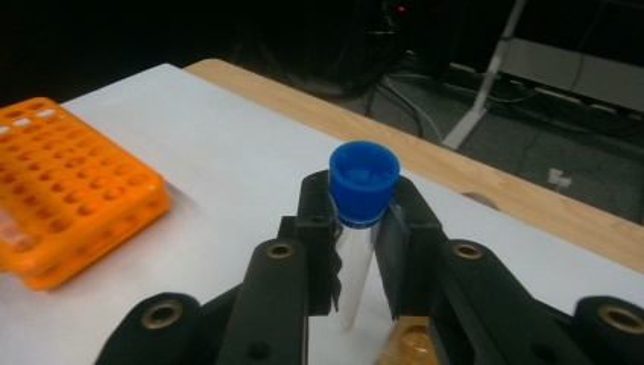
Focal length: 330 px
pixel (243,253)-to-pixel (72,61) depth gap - 68.4 cm
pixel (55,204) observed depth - 27.4 cm
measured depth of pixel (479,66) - 192.5 cm
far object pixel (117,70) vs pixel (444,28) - pixel (444,28)
